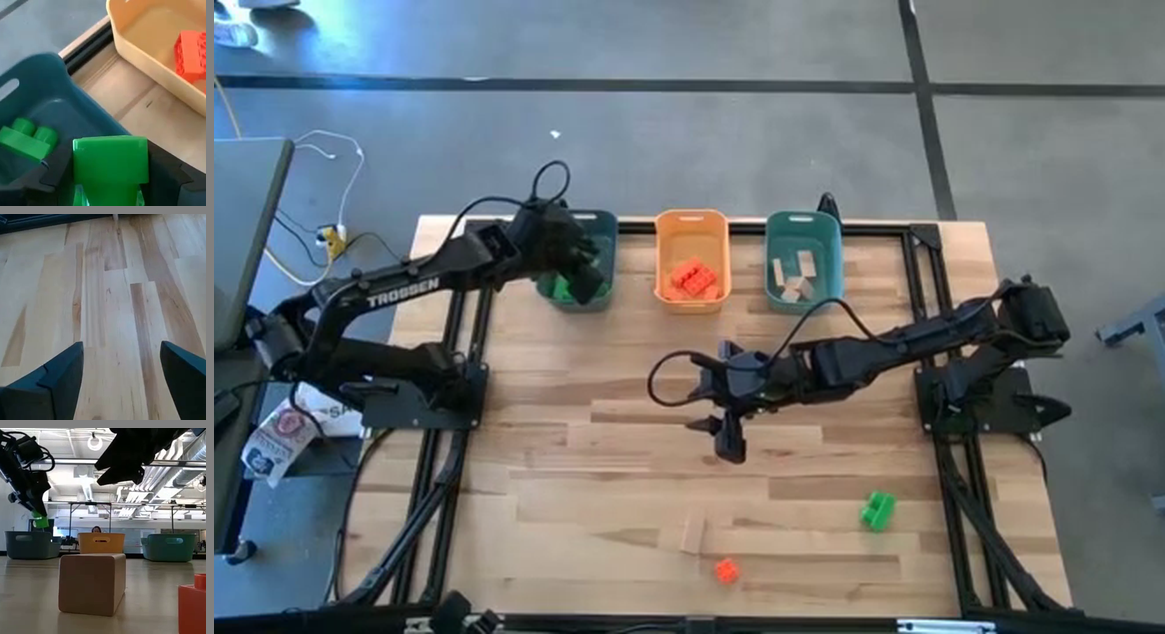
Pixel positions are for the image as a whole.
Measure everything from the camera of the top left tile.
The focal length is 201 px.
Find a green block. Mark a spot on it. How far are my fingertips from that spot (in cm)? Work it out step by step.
Where the fingertips would meet: at (107, 147), depth ≈ 11.0 cm
Green block: at (110, 169), depth ≈ 8.0 cm
Ahead = object depth - fingertip depth = 8.0 - 11.0 = -3.0 cm
Right of the fingertips ≈ -0.1 cm
Down from the fingertips ≈ 0.4 cm
Total distance = √(ahead² + right² + down²) = √((-3.0)² + (-0.1)² + 0.4²) = 3.0 cm
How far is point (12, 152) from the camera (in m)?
0.248
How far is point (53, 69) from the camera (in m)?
0.223
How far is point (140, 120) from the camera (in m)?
0.256
